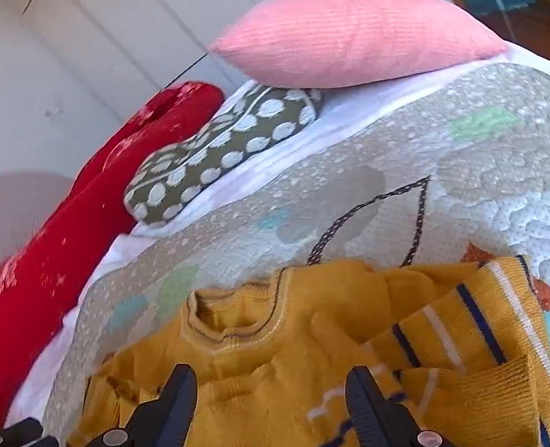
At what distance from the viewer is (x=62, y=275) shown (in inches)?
25.83

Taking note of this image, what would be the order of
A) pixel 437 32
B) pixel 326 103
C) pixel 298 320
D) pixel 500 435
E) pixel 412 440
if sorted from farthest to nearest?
pixel 326 103, pixel 437 32, pixel 298 320, pixel 500 435, pixel 412 440

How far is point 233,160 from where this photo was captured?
585mm

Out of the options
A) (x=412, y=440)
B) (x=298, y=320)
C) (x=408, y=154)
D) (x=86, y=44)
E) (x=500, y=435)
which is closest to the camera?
(x=412, y=440)

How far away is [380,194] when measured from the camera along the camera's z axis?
29.3cm

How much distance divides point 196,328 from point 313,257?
0.128m

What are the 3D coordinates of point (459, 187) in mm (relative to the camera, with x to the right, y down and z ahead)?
(144, -33, 239)

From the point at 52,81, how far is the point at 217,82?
1.143 meters

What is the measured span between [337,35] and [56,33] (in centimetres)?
239.0

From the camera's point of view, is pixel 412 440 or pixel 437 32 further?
pixel 437 32

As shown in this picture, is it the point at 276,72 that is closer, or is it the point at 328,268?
the point at 328,268

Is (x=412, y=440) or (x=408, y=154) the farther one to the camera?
(x=408, y=154)

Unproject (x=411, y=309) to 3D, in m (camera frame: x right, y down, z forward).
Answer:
(0.080, 0.048, 0.182)

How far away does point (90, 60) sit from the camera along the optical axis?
1.920 metres

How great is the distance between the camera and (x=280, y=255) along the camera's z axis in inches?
13.08

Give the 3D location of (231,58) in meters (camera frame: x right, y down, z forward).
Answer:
(-0.049, -0.195, 0.363)

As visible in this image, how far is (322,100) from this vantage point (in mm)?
629

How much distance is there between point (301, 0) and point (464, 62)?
0.247m

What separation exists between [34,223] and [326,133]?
1644mm

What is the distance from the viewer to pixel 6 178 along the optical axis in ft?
4.524

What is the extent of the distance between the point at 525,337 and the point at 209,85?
4.713 ft

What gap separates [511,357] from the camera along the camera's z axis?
121mm

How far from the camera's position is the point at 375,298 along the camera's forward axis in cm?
20.2
